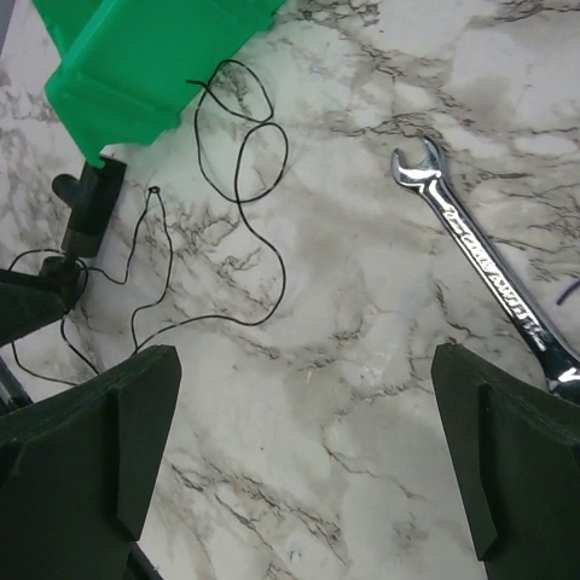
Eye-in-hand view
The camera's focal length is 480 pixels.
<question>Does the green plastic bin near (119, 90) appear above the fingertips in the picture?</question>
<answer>Yes.</answer>
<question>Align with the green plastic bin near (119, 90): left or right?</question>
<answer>Left, that's it.</answer>
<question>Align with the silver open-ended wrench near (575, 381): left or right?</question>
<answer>Right, that's it.</answer>
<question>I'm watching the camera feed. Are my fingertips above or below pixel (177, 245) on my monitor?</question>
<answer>The fingertips appear below pixel (177, 245) in the image.</answer>
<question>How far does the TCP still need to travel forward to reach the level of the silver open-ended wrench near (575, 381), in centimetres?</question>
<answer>About 0.6cm.</answer>
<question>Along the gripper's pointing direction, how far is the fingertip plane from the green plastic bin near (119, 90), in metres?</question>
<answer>0.184m or so.</answer>
